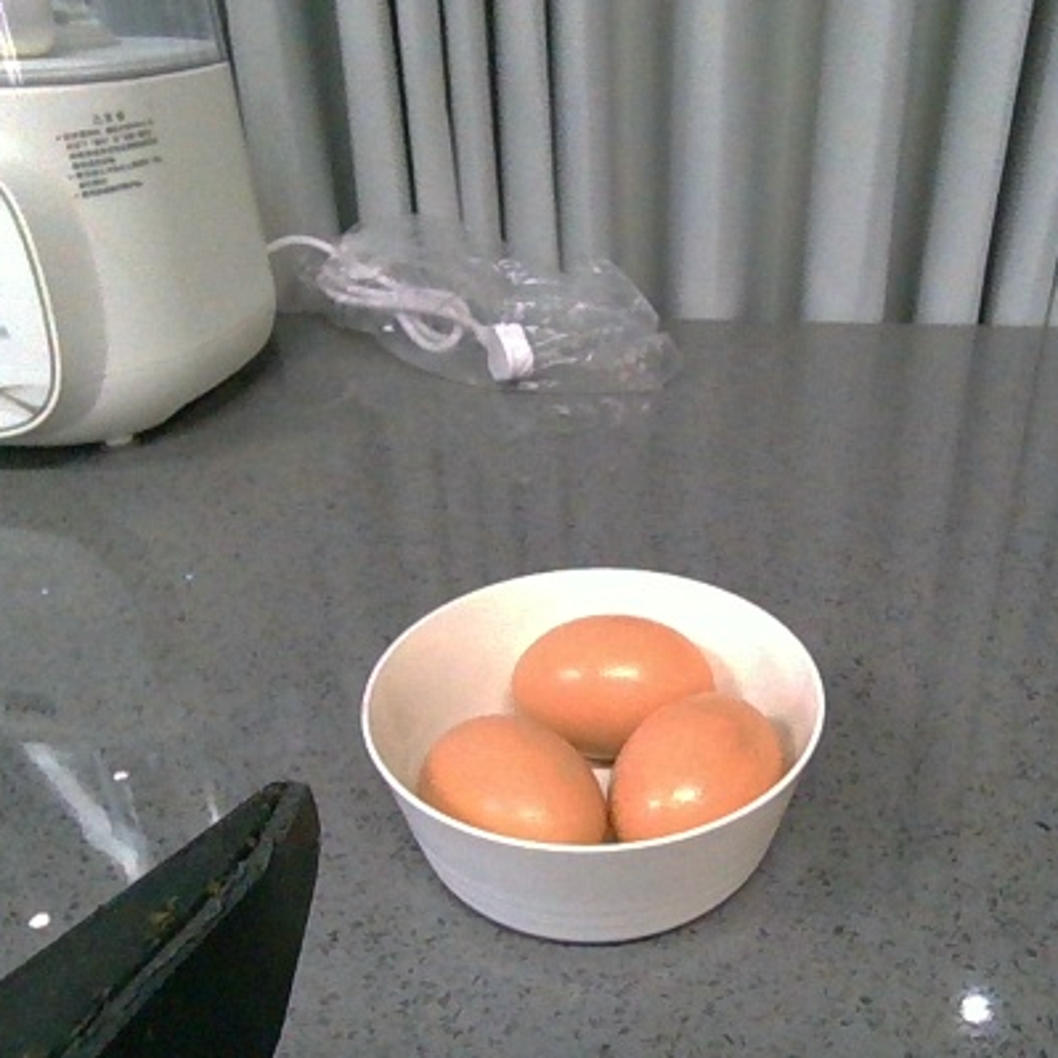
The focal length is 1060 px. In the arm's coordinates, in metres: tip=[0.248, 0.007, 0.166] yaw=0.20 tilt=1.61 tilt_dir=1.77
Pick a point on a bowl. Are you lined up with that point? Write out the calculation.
Bowl: pixel (608, 892)
Going straight down, the gripper lands: below the picture
Gap right in the picture ~ -0.019 m
Gap up in the picture ~ 0.100 m
Picture right, in the arm's axes = (cos(yaw), sin(yaw)) = (cos(0.20), sin(0.20)) = (0.980, 0.199)
Picture up, in the arm's axes = (-sin(yaw), cos(yaw)) = (-0.199, 0.980)
Move = gap right * picture right + gap up * picture up = -0.019 * (0.980, 0.199) + 0.100 * (-0.199, 0.980) = (-0.039, 0.094) m
Target = tip + move = (0.248, 0.007) + (-0.039, 0.094) = (0.209, 0.101) m
Distance to move = sqrt((-0.039)**2 + 0.094**2) = 0.102 m
Lined up (within 0.02 m)? 0.102 >= 0.02, so no
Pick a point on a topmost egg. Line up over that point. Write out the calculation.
Topmost egg: pixel (597, 672)
Going straight down, the gripper lands: below the picture
Gap right in the picture ~ -0.024 m
Gap up in the picture ~ 0.169 m
Picture right, in the arm's axes = (cos(yaw), sin(yaw)) = (cos(0.20), sin(0.20)) = (0.980, 0.199)
Picture up, in the arm's axes = (-sin(yaw), cos(yaw)) = (-0.199, 0.980)
Move = gap right * picture right + gap up * picture up = -0.024 * (0.980, 0.199) + 0.169 * (-0.199, 0.980) = (-0.057, 0.161) m
Target = tip + move = (0.248, 0.007) + (-0.057, 0.161) = (0.191, 0.168) m
Distance to move = sqrt((-0.057)**2 + 0.161**2) = 0.171 m
Lined up before moving (within 0.02 m)? 0.171 >= 0.02, so no
